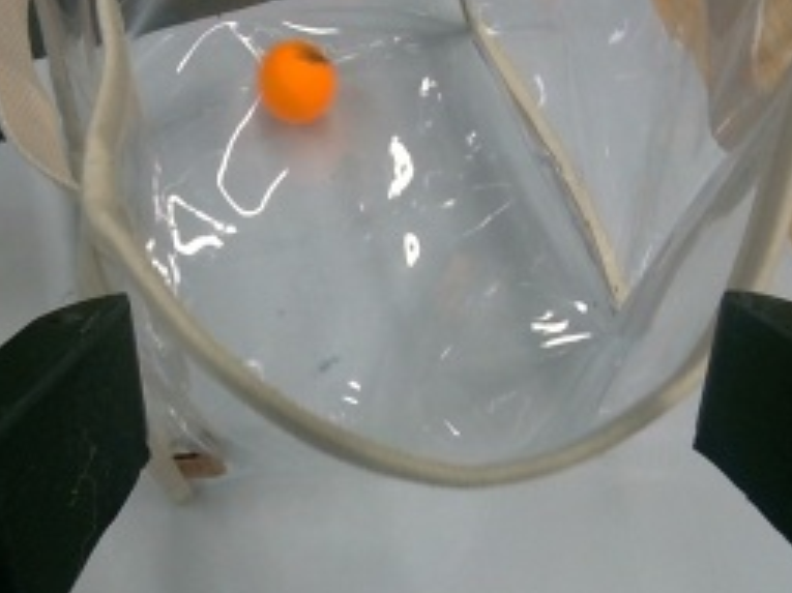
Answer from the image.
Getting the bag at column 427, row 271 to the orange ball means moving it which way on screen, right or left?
left
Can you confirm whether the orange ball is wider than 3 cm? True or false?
true
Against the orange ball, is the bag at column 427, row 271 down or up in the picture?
down
